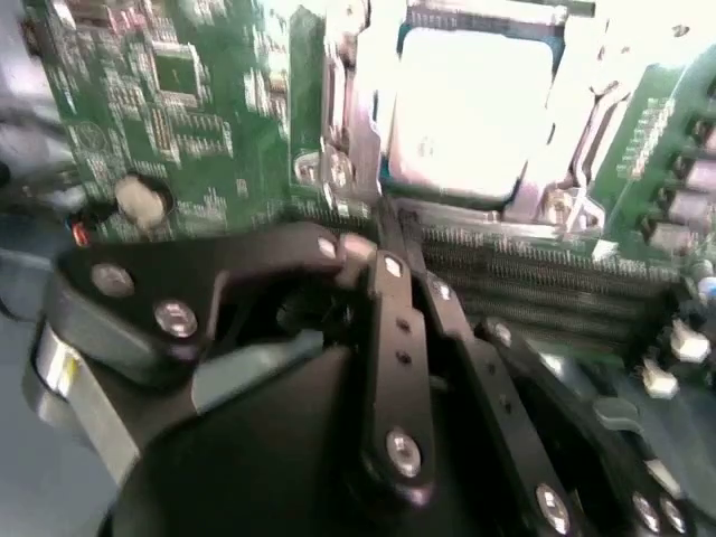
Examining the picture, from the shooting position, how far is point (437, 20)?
0.372ft

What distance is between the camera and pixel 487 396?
82 mm

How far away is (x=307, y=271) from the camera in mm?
103

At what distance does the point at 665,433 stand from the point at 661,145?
102 millimetres

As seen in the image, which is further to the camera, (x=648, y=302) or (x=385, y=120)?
(x=648, y=302)

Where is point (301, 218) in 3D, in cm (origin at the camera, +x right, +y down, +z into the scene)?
(-2.0, -1.8, 16.6)

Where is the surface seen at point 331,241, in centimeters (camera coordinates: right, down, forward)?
(-0.6, -0.7, 11.7)

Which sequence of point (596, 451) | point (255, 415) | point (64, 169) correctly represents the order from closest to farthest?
1. point (255, 415)
2. point (596, 451)
3. point (64, 169)

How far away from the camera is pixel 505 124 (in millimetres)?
123

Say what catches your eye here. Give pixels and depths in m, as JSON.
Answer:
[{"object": "cpu cover", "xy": [341, 111], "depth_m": 0.133}]

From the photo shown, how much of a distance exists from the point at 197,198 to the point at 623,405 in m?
0.179

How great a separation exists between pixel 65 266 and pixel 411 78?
0.313 feet

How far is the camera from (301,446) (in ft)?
0.212

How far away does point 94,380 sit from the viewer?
0.067m

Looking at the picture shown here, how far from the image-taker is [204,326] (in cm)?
7.3

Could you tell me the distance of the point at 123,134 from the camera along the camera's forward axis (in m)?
0.161

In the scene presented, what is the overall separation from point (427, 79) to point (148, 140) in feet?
0.339

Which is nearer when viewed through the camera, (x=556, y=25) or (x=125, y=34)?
(x=556, y=25)
